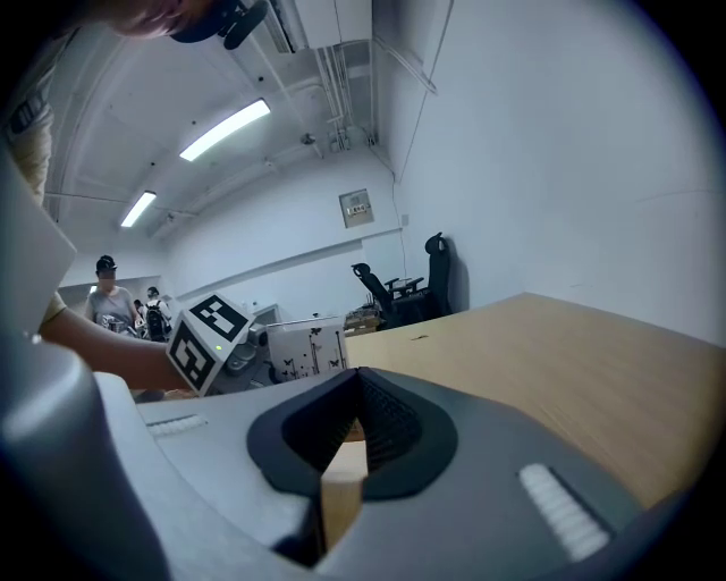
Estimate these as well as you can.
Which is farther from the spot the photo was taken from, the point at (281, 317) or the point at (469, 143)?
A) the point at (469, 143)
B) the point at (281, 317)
B
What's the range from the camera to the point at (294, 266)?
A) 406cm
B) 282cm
B
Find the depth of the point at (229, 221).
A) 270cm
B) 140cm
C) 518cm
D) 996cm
A
